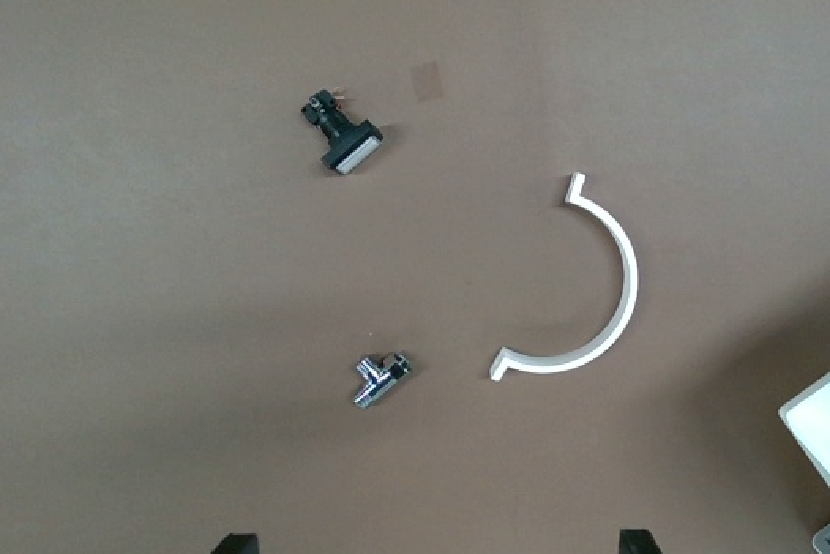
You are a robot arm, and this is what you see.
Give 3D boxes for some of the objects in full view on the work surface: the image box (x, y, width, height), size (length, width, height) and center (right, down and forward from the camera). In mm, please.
- silver metal pipe fitting: [353, 354, 59, 55]; [59, 36, 16]; [-35, 87, 554] mm

